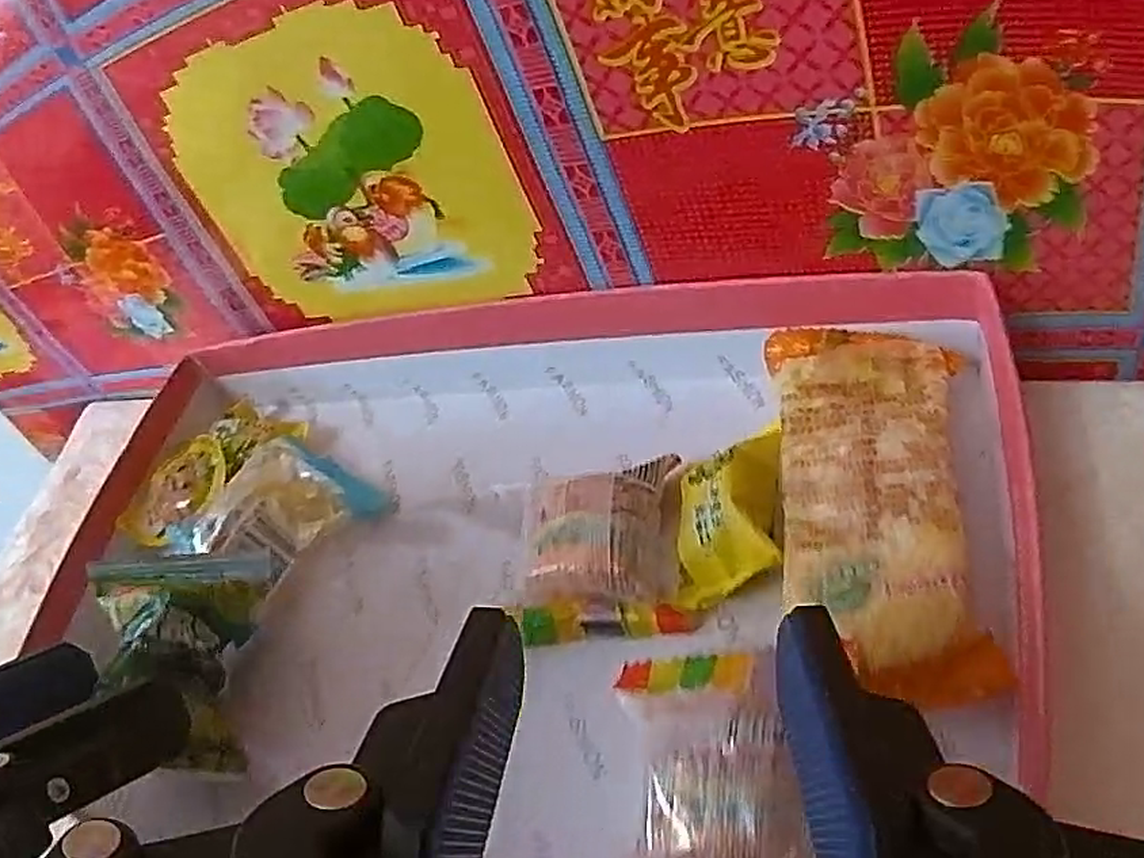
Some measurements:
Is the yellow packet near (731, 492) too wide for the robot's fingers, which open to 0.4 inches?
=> Yep
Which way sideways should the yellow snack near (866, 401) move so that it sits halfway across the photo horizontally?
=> Left
